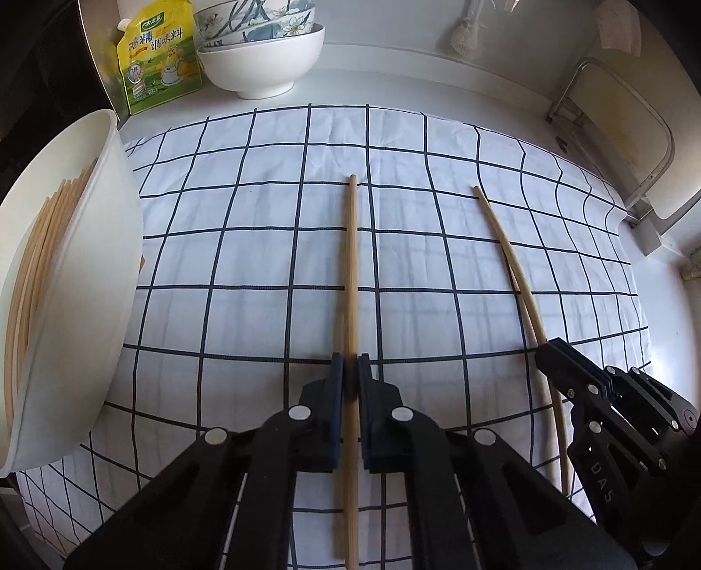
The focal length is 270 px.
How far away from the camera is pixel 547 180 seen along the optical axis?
0.613 feet

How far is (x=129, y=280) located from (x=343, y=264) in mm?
127

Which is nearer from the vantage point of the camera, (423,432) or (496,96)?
(423,432)

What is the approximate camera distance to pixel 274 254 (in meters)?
0.15

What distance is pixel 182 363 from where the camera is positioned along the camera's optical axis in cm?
12.1

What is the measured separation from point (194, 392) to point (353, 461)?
8.7 cm

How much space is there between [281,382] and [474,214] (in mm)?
168

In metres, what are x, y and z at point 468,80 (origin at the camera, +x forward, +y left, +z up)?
(0.267, -0.171, 0.307)

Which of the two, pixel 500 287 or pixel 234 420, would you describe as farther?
pixel 500 287

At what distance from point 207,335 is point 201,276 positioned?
0.119ft

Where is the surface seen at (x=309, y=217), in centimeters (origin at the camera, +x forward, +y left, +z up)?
(16.0, 2.5, 4.7)

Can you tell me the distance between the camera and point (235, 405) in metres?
0.12

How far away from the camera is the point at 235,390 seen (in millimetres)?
119

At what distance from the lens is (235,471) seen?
62 mm

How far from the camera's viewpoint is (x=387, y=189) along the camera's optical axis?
0.573 feet

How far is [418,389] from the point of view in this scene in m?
0.13

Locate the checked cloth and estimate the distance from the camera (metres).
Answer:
[262,263], 0.146 metres

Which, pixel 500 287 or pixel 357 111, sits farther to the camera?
pixel 357 111
